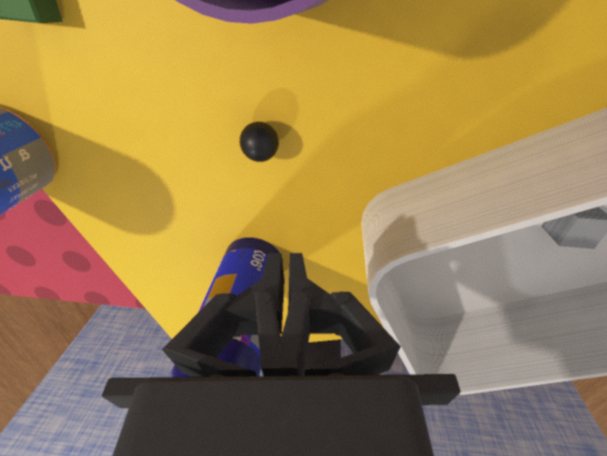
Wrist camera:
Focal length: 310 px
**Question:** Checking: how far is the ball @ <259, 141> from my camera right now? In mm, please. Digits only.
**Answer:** 192

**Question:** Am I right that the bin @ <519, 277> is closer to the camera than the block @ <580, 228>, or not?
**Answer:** No

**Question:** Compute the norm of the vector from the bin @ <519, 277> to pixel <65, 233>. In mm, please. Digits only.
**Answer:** 407

